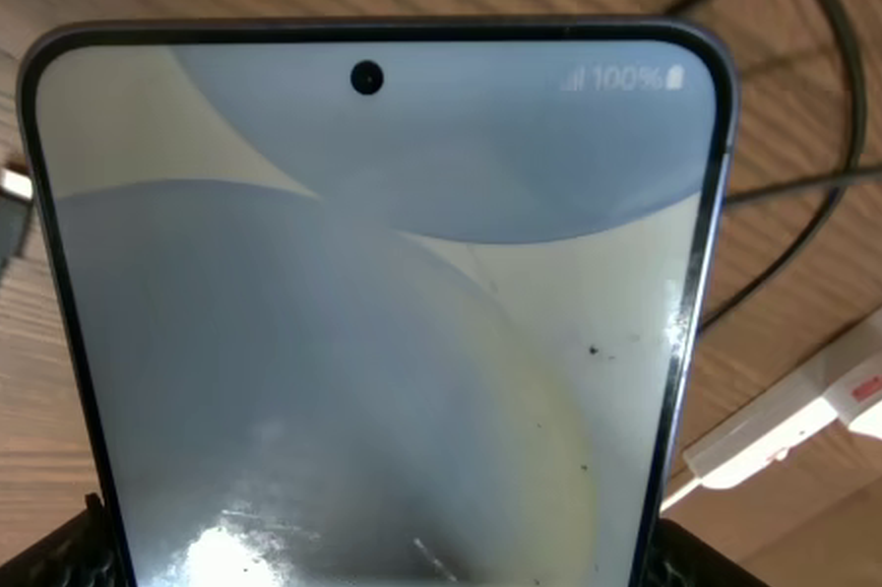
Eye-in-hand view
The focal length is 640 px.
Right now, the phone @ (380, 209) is 2.1 inches from the gripper tips.
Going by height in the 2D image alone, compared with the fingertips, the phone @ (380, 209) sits higher.
